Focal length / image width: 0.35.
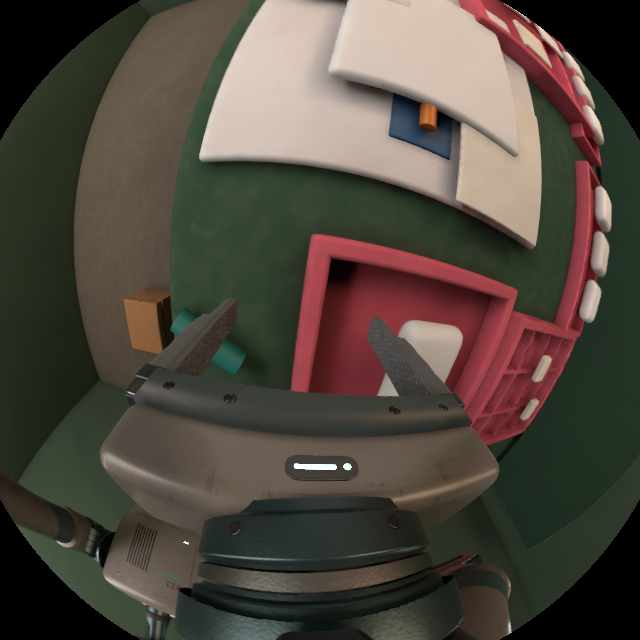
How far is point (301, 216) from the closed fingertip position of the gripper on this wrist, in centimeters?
17.6

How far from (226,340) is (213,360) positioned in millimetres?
40

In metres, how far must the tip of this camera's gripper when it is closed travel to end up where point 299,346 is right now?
0.11

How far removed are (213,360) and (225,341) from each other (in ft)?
0.12

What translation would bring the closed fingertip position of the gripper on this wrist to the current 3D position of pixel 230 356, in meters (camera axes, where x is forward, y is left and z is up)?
(0.121, 0.127, -0.059)

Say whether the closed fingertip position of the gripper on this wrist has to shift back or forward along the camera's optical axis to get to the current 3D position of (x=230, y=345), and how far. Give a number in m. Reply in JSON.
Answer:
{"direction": "forward", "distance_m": 0.130}

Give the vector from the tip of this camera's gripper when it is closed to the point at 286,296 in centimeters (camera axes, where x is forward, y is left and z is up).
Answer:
(13.5, 3.8, 3.6)

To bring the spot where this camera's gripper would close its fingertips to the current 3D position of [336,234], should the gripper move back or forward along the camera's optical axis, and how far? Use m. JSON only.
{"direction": "forward", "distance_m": 0.104}

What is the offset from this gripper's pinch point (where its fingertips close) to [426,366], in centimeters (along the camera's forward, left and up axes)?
(-7.7, -8.4, -3.1)

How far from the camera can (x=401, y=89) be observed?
0.17 meters

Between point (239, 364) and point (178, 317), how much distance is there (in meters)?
0.12

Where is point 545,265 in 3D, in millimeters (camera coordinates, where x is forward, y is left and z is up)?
(345, -584, 141)

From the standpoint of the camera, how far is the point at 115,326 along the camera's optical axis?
1.06 meters

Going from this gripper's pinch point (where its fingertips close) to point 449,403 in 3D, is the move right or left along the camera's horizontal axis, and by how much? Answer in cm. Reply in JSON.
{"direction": "right", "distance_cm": 7.1}

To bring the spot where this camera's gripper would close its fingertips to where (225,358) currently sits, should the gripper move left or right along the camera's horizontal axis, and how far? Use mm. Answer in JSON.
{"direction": "left", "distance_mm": 135}

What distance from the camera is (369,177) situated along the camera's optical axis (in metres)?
0.27

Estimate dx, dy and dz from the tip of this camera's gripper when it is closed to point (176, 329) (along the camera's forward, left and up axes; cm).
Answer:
(9.2, 21.2, -1.6)

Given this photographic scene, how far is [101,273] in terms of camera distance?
3.004ft

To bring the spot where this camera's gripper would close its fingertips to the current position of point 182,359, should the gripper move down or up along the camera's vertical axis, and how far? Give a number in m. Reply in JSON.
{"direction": "down", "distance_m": 0.021}

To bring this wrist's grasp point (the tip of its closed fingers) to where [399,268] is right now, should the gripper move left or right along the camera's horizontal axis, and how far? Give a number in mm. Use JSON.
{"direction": "right", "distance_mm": 121}
